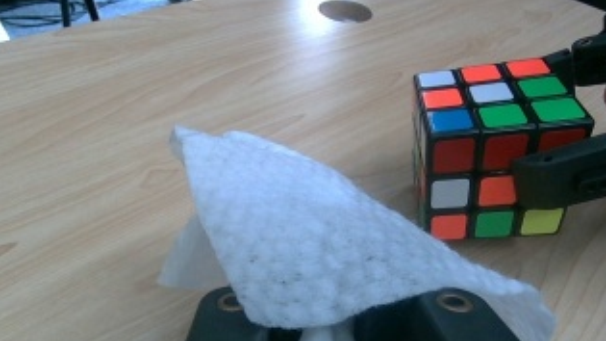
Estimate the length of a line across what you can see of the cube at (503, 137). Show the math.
Physical size ≈ 7.5 cm
Endpoints: (500, 63), (508, 236)
Size in pixels = √((508 - 500)² + (236 - 63)²) = 173 px
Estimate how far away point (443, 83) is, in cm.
17.8
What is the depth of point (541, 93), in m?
0.158
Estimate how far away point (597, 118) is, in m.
0.290
